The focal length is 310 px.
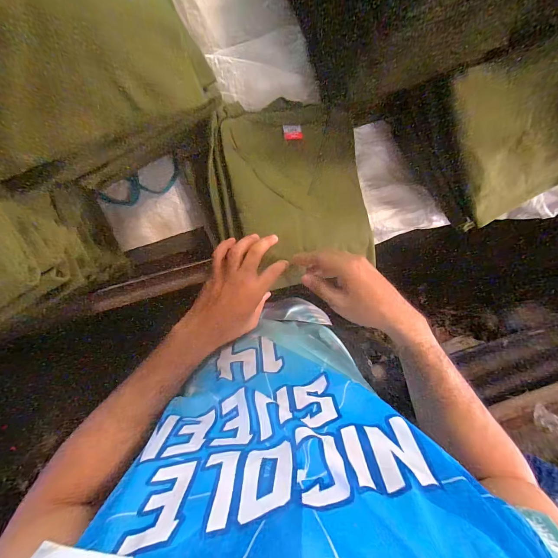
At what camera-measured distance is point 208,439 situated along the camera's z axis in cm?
28.7

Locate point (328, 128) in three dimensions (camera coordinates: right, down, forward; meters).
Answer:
(0.084, -0.254, 0.514)

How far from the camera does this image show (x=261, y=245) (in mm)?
432

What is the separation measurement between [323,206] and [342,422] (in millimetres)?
344

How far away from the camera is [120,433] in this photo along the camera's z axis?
342 mm

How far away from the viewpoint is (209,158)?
0.471 m

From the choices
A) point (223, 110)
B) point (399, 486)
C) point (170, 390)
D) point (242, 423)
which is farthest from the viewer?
point (223, 110)

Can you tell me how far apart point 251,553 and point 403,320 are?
272 millimetres

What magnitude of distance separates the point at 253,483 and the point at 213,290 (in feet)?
0.803

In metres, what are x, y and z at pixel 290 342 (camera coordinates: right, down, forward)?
(0.016, 0.089, 0.432)

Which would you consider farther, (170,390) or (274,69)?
(274,69)

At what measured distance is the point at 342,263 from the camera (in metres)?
0.389

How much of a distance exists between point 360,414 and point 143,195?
0.476 m

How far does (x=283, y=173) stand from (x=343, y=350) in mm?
308

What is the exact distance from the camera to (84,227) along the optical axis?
17.67 inches

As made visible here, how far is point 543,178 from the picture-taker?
50.5cm

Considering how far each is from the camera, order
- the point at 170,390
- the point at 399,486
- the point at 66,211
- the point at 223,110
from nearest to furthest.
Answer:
the point at 399,486 < the point at 170,390 < the point at 66,211 < the point at 223,110

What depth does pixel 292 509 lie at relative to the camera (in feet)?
0.650

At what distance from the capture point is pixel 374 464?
221 millimetres

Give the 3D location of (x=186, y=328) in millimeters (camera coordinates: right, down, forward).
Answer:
(-121, 64, 396)

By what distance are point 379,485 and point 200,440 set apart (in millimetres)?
164

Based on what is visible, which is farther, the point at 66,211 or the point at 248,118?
the point at 248,118

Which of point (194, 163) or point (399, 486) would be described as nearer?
point (399, 486)
